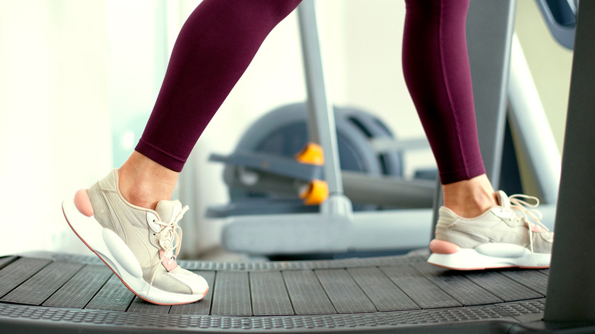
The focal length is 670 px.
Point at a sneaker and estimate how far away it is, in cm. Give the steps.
Pixel: (135, 242)
Opposite edges: (78, 191), (199, 299)
Size in pixels = √((199 − 78)² + (299 − 191)²) = 162 px
Physical size ≈ 24.1 cm
Distance from the camera = focal length × physical size ÷ size in pixels = 670 × 24.1 ÷ 162 = 99.7 cm
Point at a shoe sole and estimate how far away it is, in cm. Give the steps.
Pixel: (120, 258)
Opposite edges: (62, 207), (182, 303)
Size in pixels = √((182 − 62)² + (303 − 207)²) = 154 px
Physical size ≈ 22.9 cm
Distance from the camera = focal length × physical size ÷ size in pixels = 670 × 22.9 ÷ 154 = 99.6 cm
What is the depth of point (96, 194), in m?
0.994
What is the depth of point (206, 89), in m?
0.941
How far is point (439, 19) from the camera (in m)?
1.125
